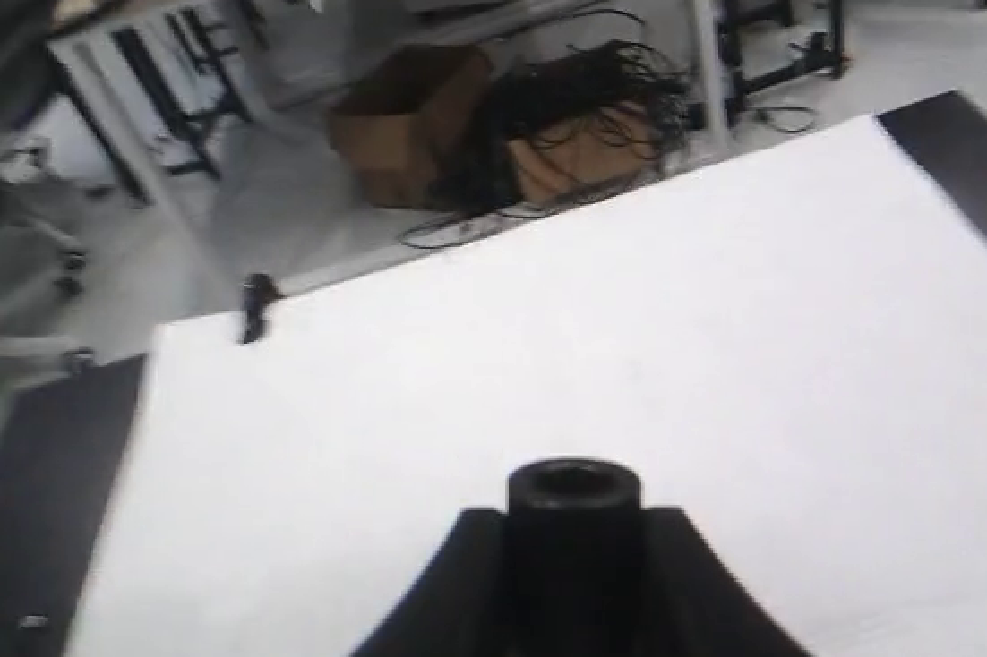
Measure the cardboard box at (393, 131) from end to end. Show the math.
Real size ≈ 41.3 cm
Edges: (367, 193), (431, 47)
Apparent size = √((431 - 367)² + (193 - 47)²) = 159 px
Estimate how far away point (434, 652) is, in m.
0.080
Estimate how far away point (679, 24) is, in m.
2.562
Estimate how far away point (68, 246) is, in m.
2.441
